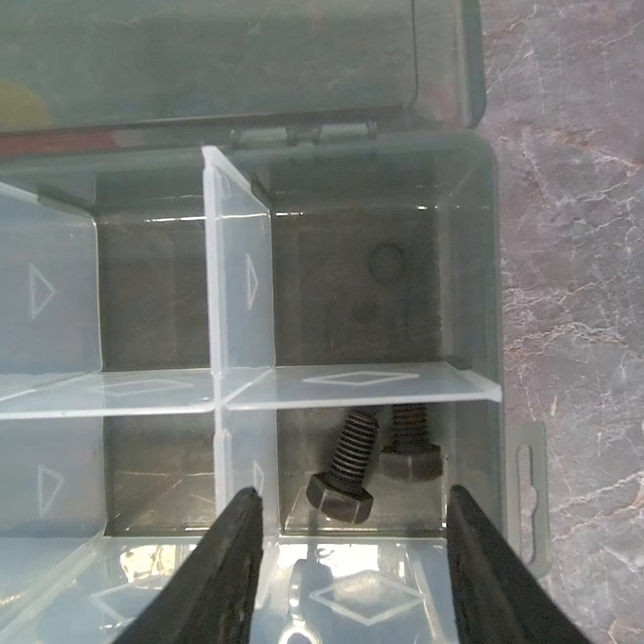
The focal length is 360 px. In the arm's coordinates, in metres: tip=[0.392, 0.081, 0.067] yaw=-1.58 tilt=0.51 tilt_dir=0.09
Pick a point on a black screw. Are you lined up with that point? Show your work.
Black screw: pixel (335, 492)
Spot straight below the gripper: (356, 459)
Gap right in the image ≈ -0.007 m
Gap up in the image ≈ -0.010 m
Image right, in the arm's axes = (cos(yaw), sin(yaw)) = (cos(-1.58), sin(-1.58)) = (-0.009, -1.000)
Image up, in the arm's axes = (-sin(yaw), cos(yaw)) = (1.000, -0.009)
Move = gap right × image right + gap up × image up = -0.007 × (-0.009, -1.000) + (-0.010) × (1.000, -0.009) = (-0.010, 0.007) m
Target = tip + move = (0.392, 0.081) + (-0.010, 0.007) = (0.382, 0.088) m
Distance to move = √((-0.010)² + 0.007²) = 0.012 m
Lined up (within 0.02 m)? 0.012 < 0.02, so yes
